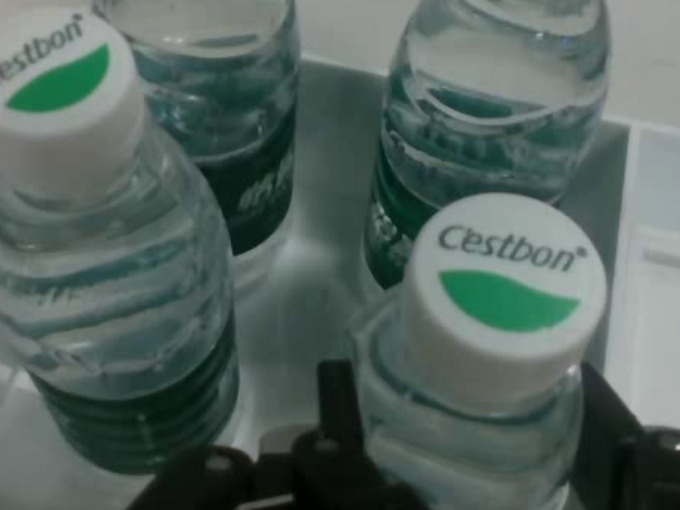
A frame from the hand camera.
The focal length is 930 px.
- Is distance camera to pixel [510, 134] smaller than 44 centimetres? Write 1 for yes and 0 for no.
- 1
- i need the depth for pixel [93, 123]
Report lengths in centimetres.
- about 16.8 centimetres
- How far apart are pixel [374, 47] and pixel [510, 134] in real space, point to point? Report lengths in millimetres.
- about 198 millimetres
